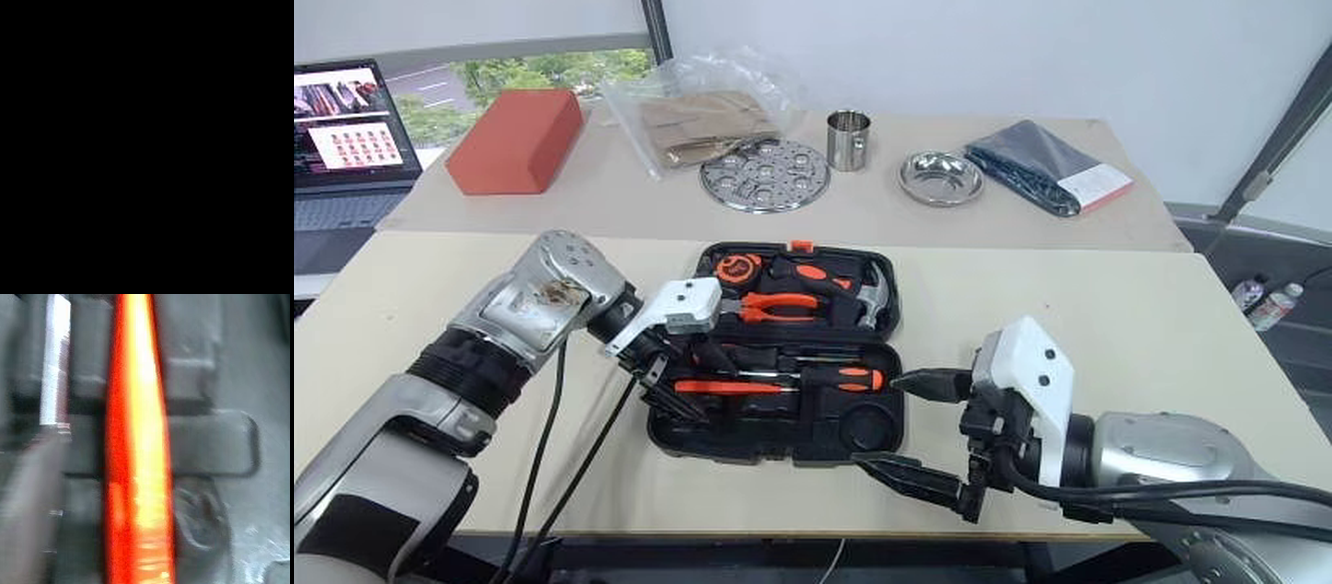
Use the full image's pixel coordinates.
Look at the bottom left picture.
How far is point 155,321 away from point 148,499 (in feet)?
0.157

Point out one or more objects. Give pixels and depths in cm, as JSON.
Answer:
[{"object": "slim orange tester pen", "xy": [137, 470], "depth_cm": 10.6}]

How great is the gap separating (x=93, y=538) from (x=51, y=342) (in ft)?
0.167

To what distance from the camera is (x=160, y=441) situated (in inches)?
4.33

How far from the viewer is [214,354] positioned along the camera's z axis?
0.381 feet

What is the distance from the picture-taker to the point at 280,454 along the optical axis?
0.127 metres

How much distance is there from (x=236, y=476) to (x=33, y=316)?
0.069 meters

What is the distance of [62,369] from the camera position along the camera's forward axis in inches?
4.45

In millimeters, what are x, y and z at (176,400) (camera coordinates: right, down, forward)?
(9, -10, 115)

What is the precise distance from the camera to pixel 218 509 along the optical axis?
11.6 centimetres

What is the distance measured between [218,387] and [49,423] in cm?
5.0

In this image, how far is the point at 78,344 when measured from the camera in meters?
0.114

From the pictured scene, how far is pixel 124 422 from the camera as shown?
110 mm

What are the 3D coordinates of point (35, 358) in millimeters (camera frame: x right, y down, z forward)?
(-27, -20, 109)

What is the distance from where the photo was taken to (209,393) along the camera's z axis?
11.6 cm
